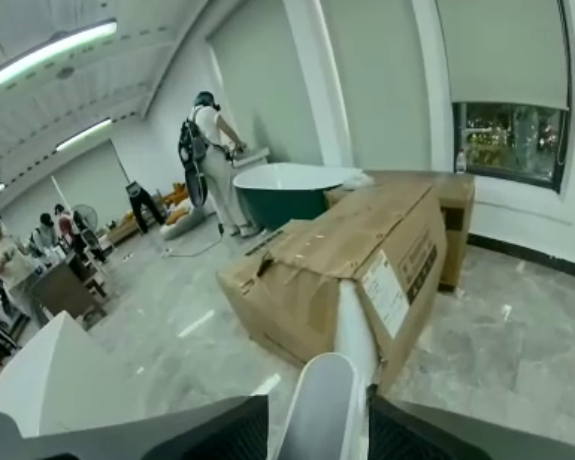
Distance, point [478, 106] to point [297, 123] (centimeters)? Number only.
=> 157.2
For this image, determine the depth of point [172, 306]. (Unit: centimeters) Number only.
=> 175.5
Estimate how far from the lens point [297, 123] is. (Unit: centimeters) Number only.
=> 226.8
Q: distance between point [172, 306] and point [511, 244] (centimeters)? Number only.
=> 258.5
Based on this photo, what's the distance between point [268, 244] and point [129, 363] (centimeters)? Number only.
=> 132.7
Where along the depth axis is point [478, 106], counting from the camera (centimeters)? Number only.
=> 114.0
what depth is point [129, 363] at
(Unit: centimeters) Number only.
=> 126.3
